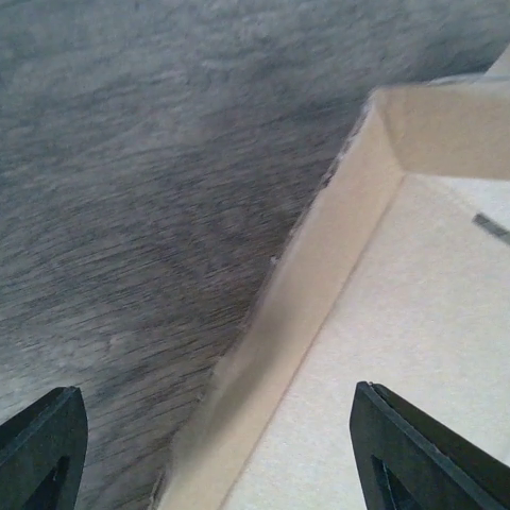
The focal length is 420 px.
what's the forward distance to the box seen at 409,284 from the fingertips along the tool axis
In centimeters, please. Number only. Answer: 6.1
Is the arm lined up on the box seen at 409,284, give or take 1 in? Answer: No.
